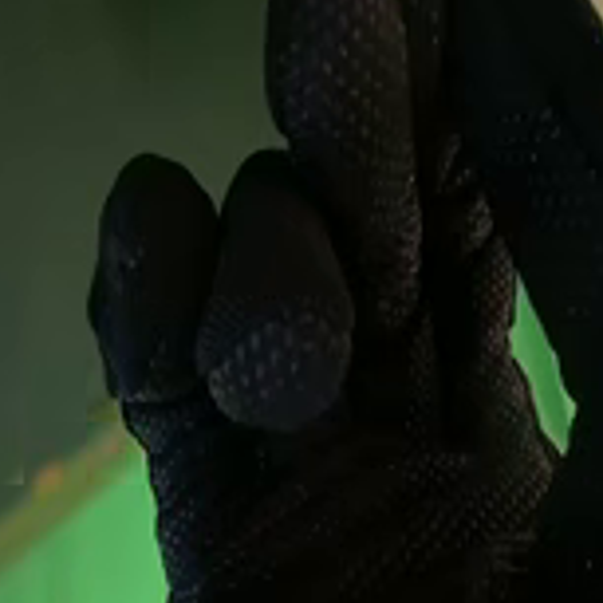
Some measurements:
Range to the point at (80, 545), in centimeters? about 83.9 cm
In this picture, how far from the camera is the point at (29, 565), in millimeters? about 828 mm
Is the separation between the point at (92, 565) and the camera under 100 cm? yes
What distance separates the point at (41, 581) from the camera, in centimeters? about 82.5 cm
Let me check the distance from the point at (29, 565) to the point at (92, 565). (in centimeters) about 10.3 cm
